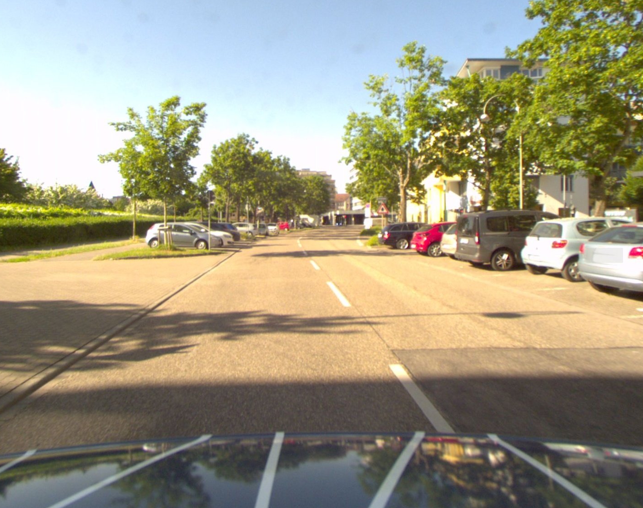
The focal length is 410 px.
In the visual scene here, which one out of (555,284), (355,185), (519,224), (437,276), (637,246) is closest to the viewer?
(637,246)

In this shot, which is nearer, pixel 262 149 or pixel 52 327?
pixel 52 327

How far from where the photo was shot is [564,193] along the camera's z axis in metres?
49.1

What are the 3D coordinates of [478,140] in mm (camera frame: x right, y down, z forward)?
(9298, -6950, 25776)

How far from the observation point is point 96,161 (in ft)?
54.6

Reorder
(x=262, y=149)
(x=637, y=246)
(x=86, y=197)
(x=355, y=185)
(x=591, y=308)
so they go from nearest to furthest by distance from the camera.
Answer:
(x=637, y=246)
(x=591, y=308)
(x=355, y=185)
(x=262, y=149)
(x=86, y=197)

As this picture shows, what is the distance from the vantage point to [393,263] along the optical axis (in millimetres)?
18357

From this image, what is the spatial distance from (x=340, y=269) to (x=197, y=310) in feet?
26.0

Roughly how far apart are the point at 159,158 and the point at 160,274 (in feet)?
21.2

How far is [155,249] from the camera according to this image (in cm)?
1913

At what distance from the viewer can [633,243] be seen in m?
8.02

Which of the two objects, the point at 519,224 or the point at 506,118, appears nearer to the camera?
the point at 519,224

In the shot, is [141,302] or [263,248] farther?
[263,248]

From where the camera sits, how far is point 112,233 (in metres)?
30.3

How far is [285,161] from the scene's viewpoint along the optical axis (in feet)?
210

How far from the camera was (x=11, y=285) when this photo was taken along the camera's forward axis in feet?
32.0

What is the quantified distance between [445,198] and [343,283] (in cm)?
5068

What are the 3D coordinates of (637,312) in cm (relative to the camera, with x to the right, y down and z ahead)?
(582, 105, 849)

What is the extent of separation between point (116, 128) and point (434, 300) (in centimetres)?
1590

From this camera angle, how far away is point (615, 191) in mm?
49304

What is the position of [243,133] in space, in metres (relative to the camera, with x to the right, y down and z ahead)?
(-8.53, -13.00, 43.00)

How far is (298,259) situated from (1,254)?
1334 cm

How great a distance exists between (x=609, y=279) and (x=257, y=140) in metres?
39.5
